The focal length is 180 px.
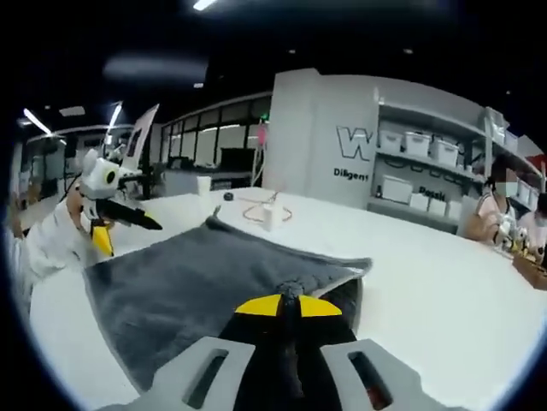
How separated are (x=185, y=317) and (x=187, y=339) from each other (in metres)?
0.02

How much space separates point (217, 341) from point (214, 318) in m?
0.06

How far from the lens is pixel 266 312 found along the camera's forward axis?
0.08m

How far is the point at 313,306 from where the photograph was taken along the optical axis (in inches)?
3.53

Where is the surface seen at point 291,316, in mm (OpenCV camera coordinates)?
(6, 66, 101)

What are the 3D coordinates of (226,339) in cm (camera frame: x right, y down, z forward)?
(-2.3, 5.2, 5.9)

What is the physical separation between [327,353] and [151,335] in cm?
11.7

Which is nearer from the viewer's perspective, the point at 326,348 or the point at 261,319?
the point at 326,348

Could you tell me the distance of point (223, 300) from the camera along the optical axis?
0.12 metres

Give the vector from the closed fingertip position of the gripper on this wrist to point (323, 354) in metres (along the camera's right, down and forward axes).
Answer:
(0.003, -0.005, -0.079)

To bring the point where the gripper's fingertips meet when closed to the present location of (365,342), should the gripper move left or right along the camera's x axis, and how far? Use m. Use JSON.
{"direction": "right", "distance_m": 0.021}

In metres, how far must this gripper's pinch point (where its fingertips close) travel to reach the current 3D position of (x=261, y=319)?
0.06

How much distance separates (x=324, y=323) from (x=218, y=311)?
0.08 metres

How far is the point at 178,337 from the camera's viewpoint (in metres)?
0.09

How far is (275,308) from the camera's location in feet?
0.29

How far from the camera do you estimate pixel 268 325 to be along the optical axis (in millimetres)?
73

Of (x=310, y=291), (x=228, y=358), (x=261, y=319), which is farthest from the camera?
(x=310, y=291)

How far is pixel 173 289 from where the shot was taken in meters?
0.12

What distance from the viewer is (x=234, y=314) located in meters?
0.08

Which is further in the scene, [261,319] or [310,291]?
[310,291]

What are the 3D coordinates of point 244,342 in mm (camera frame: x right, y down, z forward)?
(-15, 53, 59)

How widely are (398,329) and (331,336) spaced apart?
0.337 ft

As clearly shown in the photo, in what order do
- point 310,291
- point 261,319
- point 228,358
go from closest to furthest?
point 228,358 < point 261,319 < point 310,291

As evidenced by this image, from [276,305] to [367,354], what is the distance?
0.06 m

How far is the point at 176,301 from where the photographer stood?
0.11 m
